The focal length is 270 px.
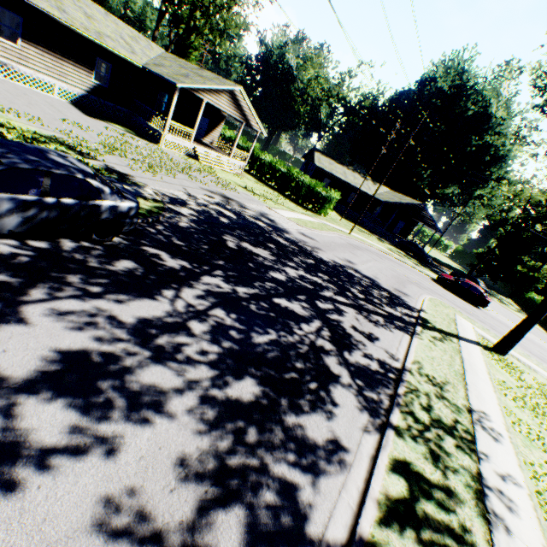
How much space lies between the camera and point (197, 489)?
11.4ft

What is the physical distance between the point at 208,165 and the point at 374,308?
19.2m

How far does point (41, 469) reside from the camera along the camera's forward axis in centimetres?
296

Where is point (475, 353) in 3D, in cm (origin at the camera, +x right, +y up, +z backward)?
(987, -390, -1335)

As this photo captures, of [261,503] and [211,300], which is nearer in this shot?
[261,503]

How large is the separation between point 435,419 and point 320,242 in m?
13.1

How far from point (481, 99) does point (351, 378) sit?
208 ft

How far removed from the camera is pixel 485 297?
2588 cm

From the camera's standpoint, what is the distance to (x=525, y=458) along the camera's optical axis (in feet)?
24.9

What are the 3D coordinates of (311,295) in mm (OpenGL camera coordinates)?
(1436, -823, -10328)

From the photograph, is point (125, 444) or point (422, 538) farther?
point (422, 538)

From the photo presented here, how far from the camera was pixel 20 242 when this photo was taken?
18.7 feet

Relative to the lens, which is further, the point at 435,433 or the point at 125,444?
the point at 435,433

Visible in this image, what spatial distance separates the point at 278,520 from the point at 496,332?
2384 centimetres

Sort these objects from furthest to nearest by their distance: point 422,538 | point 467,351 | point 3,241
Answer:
1. point 467,351
2. point 3,241
3. point 422,538

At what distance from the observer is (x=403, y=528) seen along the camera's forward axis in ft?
13.7

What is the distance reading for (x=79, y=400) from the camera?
3695 mm

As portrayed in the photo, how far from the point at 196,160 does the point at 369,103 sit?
40.0 meters

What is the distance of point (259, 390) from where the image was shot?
529 cm

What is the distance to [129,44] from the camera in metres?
20.9

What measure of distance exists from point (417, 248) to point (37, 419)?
40.7 m

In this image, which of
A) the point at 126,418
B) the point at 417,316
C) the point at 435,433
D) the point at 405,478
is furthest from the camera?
the point at 417,316

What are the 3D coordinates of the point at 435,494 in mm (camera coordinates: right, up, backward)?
(2952, -4026, -4984)
